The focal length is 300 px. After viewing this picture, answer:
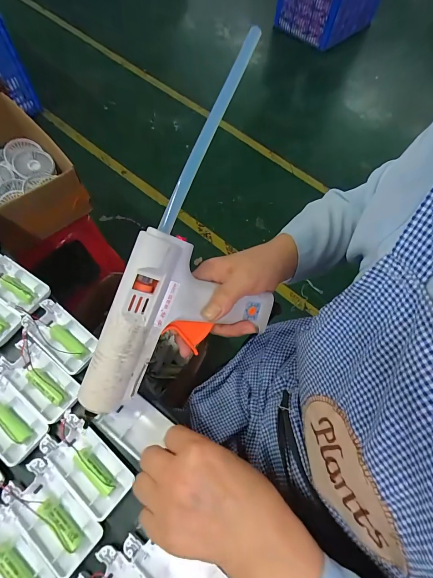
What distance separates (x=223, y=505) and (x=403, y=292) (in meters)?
0.198

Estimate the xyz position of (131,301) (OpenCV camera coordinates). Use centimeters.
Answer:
(-7.3, 1.1, 26.3)

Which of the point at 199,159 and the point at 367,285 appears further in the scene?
the point at 199,159

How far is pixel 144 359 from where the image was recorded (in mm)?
285

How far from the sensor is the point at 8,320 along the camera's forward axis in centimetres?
35.9

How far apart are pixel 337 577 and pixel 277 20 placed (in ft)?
7.556

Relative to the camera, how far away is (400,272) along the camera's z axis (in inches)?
8.64

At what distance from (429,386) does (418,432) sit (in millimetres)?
30

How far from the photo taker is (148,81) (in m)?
1.885

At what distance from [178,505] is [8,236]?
73.7 cm

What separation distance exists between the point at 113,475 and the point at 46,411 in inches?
3.80

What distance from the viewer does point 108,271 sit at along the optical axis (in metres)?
1.013

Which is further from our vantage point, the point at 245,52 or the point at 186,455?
the point at 245,52

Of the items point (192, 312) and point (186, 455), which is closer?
point (186, 455)

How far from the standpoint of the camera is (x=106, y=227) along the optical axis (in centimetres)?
135.8

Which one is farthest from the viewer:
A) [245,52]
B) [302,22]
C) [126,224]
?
[302,22]

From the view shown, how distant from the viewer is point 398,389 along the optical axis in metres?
0.203

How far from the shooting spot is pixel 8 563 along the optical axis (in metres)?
0.256

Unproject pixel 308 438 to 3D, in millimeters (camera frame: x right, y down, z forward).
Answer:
(93, 151, 308)

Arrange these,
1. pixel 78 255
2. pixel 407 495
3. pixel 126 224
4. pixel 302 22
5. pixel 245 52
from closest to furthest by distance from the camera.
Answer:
pixel 407 495
pixel 245 52
pixel 78 255
pixel 126 224
pixel 302 22

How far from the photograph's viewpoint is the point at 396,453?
203mm

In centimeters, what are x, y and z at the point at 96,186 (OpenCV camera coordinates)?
(-53.7, -45.8, 136.1)

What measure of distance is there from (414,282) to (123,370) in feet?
0.782
